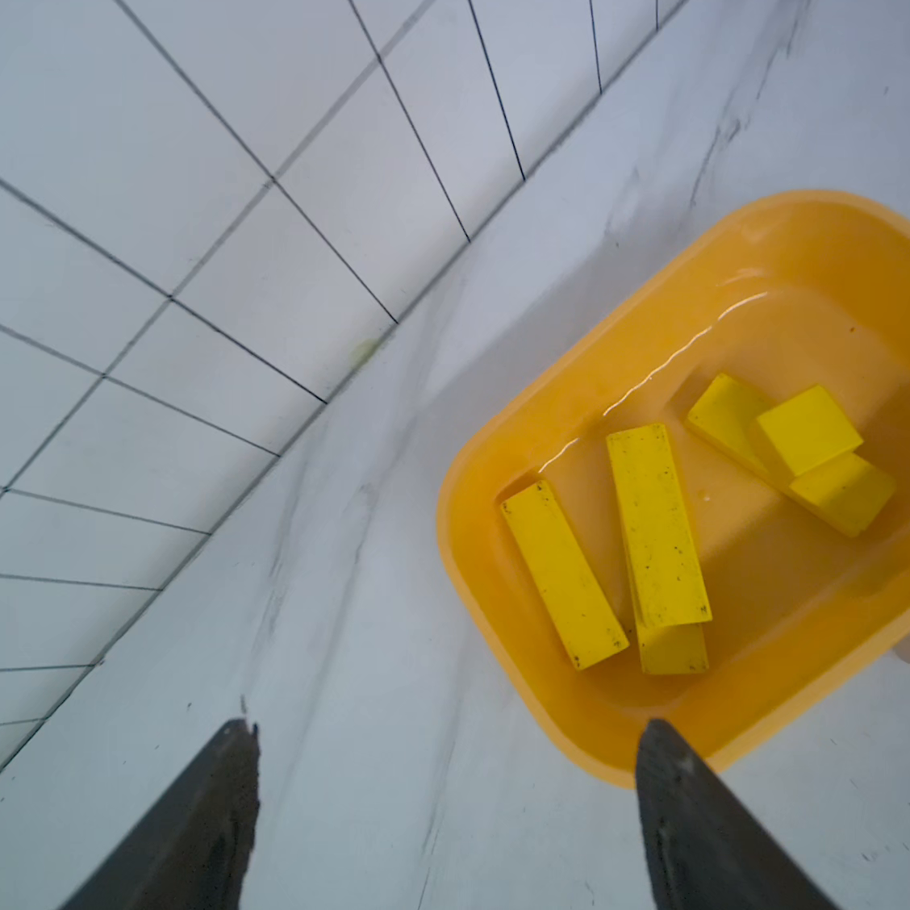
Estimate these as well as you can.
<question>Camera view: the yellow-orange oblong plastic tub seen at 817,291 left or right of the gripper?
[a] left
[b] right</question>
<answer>[b] right</answer>
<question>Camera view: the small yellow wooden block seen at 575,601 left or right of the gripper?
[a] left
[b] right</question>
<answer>[b] right</answer>
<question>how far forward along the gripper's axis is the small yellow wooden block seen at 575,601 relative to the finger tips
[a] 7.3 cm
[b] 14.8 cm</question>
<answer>[b] 14.8 cm</answer>
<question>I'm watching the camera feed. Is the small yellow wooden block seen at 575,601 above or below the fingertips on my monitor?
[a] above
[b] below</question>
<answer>[a] above</answer>
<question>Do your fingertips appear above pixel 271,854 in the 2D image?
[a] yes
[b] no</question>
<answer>[a] yes</answer>
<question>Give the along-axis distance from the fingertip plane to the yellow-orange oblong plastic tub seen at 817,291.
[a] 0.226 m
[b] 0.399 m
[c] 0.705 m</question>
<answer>[a] 0.226 m</answer>
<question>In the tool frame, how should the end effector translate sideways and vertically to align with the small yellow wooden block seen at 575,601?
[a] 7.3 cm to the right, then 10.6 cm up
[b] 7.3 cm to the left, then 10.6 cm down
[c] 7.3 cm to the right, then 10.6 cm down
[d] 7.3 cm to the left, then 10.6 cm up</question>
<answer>[c] 7.3 cm to the right, then 10.6 cm down</answer>
